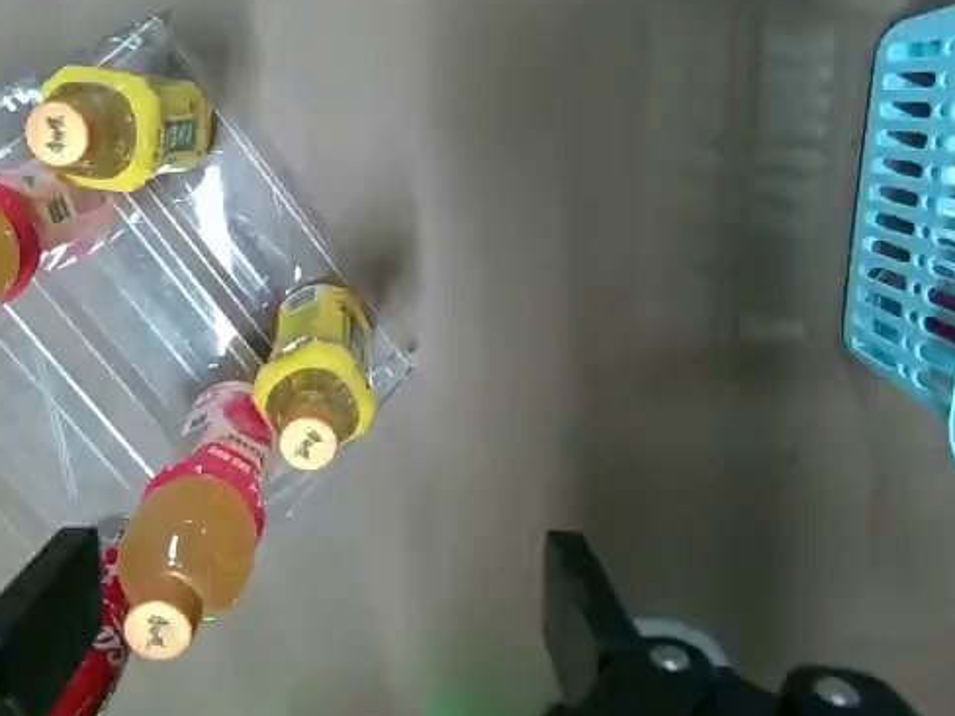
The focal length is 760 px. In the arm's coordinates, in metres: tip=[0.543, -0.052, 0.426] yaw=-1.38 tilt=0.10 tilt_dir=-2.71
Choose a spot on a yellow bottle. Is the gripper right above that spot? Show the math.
Yellow bottle: at (314, 392)
Where the gripper would land: (352, 237)
Offset right in the picture: about -0.019 m
Offset up in the picture: about -0.054 m
Picture right, in the arm's axes = (cos(yaw), sin(yaw)) = (cos(-1.38), sin(-1.38)) = (0.190, -0.982)
Picture up, in the arm's axes = (-sin(yaw), cos(yaw)) = (0.982, 0.190)
Move = offset right * picture right + offset up * picture up = -0.019 * (0.190, -0.982) + (-0.054) * (0.982, 0.190) = (-0.057, 0.008) m
Target = tip + move = (0.543, -0.052) + (-0.057, 0.008) = (0.486, -0.044) m
Length of the move = sqrt((-0.057)^2 + 0.008^2) = 0.058 m
Lined up (within 0.02 m)? 0.058 >= 0.02, so no
